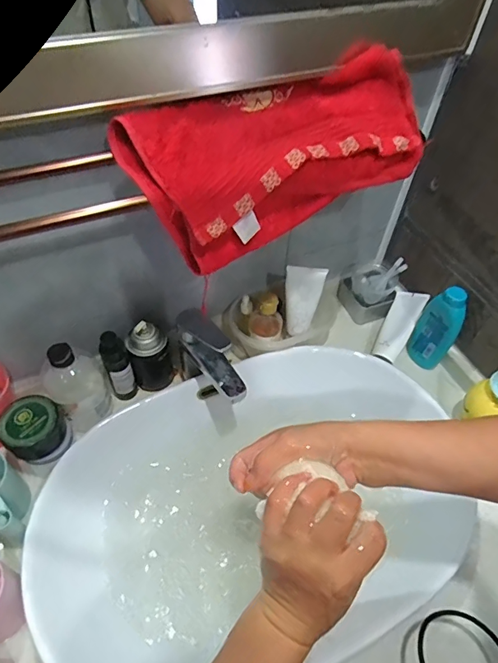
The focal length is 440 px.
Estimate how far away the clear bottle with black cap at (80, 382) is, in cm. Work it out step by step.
Edge pixels: (49, 347), (104, 419)
Real span ≈ 13.1 cm
Span in pixels = √((104 - 49)² + (419 - 347)²) = 91 px
Depth = focal length × real span / span in pixels = 440 × 13.1 / 91 = 63.3 cm
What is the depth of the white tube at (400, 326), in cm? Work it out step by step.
Edge pixels: (415, 293), (384, 360)
Real span ≈ 12.8 cm
Span in pixels = √((415 - 384)² + (360 - 293)²) = 74 px
Depth = focal length × real span / span in pixels = 440 × 12.8 / 74 = 76.1 cm
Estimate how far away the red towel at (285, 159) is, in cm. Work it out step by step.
Edge pixels: (119, 167), (409, 82)
Real span ≈ 33.6 cm
Span in pixels = √((409 - 119)² + (167 - 82)²) = 302 px
Depth = focal length × real span / span in pixels = 440 × 33.6 / 302 = 49.0 cm
